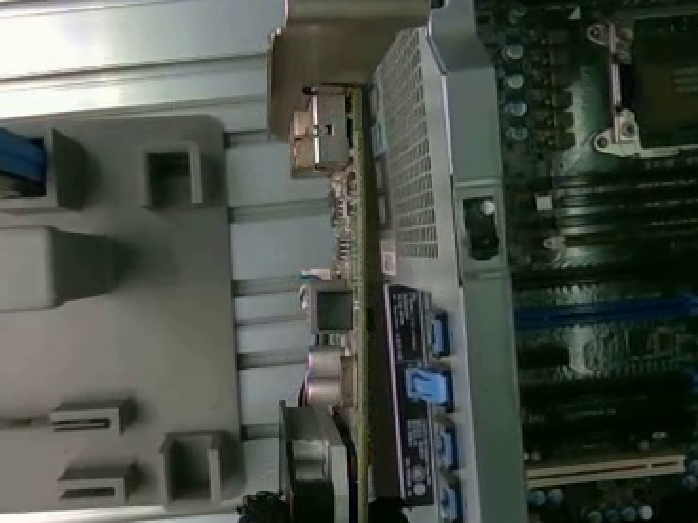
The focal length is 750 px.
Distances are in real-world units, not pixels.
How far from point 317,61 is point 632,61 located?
30.5 centimetres

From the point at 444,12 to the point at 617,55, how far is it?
179 millimetres

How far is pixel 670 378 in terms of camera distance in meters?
0.406

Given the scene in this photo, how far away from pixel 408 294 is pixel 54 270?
19.5cm

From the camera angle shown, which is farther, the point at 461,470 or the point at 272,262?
the point at 272,262

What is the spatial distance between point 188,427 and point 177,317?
0.060m

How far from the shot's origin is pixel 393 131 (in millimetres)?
335

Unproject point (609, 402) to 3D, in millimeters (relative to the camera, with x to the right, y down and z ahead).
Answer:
(137, 75, 404)

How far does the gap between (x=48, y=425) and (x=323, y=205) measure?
7.25 inches

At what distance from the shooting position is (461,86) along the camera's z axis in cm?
24.0

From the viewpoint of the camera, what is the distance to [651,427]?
40.6 centimetres

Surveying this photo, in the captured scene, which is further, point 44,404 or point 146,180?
point 44,404

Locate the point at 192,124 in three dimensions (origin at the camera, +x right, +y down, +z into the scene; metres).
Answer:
(-0.083, -0.072, 0.394)

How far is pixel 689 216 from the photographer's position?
0.405 meters

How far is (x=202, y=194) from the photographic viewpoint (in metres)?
0.355

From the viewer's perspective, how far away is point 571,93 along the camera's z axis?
39.6 centimetres

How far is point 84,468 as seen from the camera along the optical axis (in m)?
0.386

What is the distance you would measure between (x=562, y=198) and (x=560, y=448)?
0.431 ft

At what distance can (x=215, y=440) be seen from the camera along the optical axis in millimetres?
378

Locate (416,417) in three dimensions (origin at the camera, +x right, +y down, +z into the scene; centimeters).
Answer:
(3.5, 8.3, 39.6)

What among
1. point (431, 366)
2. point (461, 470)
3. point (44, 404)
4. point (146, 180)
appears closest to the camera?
point (461, 470)

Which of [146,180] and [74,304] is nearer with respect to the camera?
[146,180]

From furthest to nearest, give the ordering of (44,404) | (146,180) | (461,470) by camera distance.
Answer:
1. (44,404)
2. (146,180)
3. (461,470)
